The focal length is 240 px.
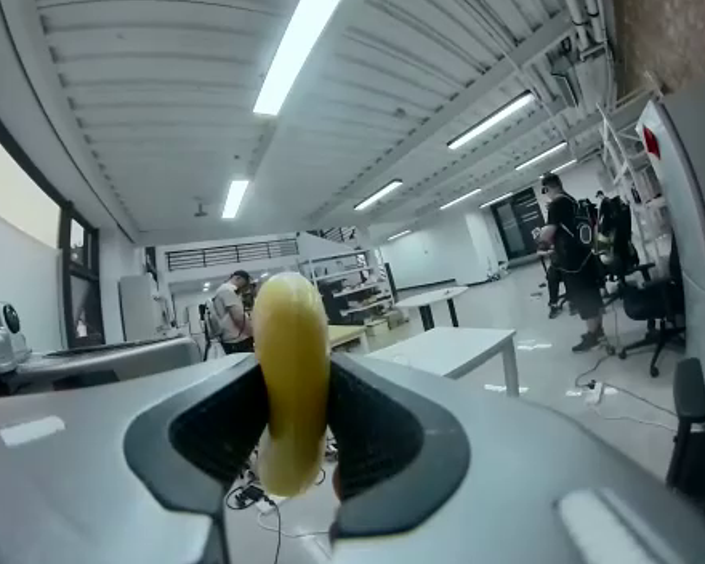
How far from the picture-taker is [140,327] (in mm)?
2211

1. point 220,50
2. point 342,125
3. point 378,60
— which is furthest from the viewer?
point 342,125

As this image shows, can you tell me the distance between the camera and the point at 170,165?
1772mm

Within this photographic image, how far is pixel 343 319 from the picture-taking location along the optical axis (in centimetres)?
427.0

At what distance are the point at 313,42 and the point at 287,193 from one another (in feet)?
8.86

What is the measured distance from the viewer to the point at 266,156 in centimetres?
197.0

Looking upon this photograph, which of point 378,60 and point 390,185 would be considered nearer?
point 378,60

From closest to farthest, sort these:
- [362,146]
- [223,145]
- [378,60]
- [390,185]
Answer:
[378,60] < [223,145] < [362,146] < [390,185]

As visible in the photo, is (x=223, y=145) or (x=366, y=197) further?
(x=366, y=197)

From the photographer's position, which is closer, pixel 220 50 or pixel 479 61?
pixel 220 50

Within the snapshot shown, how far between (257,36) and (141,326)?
3136 mm

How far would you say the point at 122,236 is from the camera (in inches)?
95.96

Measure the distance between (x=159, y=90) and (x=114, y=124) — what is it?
1.680 feet

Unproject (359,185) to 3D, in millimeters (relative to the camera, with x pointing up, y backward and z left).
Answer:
(1501, -3583, -146)

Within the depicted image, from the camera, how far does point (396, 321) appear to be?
4.79 meters

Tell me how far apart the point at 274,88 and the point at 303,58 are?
26.3 cm

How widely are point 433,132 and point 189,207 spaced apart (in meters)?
3.34

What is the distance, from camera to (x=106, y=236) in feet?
6.69

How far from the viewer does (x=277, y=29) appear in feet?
2.94

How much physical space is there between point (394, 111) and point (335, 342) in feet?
7.60

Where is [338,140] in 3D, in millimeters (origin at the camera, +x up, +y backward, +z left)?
(1559, -2377, 107)

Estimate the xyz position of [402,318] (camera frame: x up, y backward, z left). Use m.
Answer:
(-0.719, -4.891, -1.000)

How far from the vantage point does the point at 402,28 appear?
1.12 m
